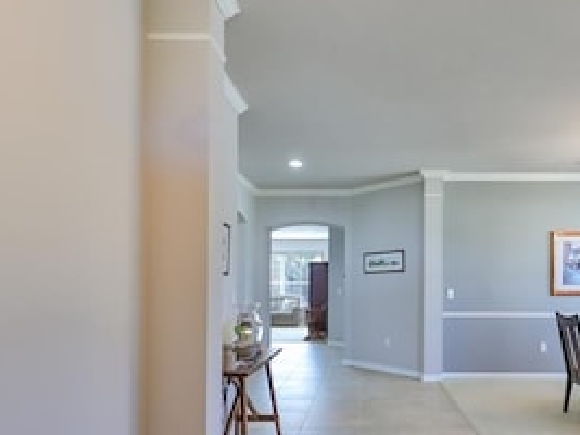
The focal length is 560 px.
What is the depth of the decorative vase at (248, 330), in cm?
366.8
